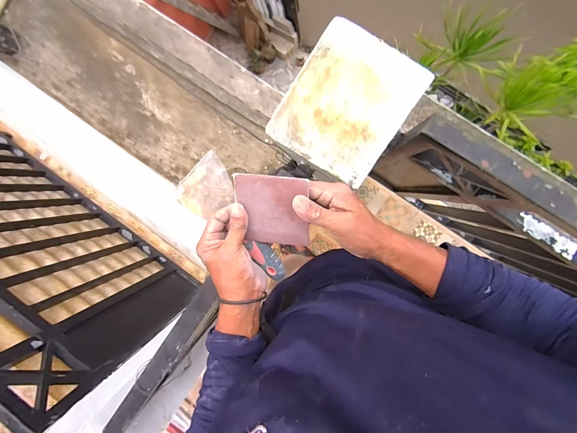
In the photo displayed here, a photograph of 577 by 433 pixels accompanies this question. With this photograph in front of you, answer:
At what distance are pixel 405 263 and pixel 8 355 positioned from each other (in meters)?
0.886

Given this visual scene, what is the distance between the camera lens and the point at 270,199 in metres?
0.388

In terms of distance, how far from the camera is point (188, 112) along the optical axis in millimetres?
2257

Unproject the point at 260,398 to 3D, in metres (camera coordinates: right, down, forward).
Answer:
(-0.026, 0.160, 0.273)

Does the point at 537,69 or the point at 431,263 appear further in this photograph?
the point at 537,69

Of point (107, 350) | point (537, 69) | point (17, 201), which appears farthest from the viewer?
point (537, 69)

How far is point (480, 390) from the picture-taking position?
212mm

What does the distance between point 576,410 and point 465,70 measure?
2.685 m

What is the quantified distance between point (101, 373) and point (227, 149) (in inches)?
67.59

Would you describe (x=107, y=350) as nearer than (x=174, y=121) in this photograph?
Yes

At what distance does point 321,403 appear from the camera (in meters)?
0.246

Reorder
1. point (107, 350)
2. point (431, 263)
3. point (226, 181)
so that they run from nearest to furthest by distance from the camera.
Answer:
point (431, 263) → point (226, 181) → point (107, 350)

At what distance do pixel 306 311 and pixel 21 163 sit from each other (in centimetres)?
169.4

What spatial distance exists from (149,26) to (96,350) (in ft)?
7.493

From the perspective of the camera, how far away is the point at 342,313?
1.129 ft

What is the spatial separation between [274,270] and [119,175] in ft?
6.030

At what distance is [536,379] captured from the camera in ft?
0.715

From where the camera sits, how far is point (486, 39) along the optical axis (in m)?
2.111

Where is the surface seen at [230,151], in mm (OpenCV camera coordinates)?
(-439, -489, 2230)

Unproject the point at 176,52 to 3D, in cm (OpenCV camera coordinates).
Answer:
(-84.7, -123.5, 219.0)

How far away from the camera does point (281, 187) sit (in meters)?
0.378

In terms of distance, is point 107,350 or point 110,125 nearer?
point 107,350

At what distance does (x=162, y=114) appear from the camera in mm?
2240
